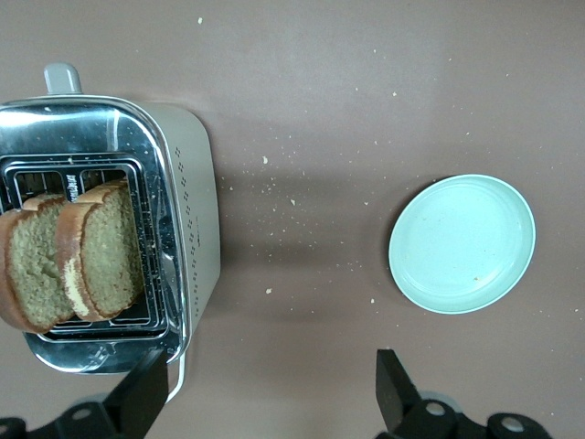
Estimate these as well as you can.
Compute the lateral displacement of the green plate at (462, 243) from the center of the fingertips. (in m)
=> Approximately 0.242 meters to the right.
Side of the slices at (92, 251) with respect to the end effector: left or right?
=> I'm going with left.
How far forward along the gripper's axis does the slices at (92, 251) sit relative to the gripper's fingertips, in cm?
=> Approximately 9.9 centimeters.
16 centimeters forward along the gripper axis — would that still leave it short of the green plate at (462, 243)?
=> yes
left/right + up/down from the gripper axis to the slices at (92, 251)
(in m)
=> Move the gripper 0.140 meters to the left and 0.033 meters up.
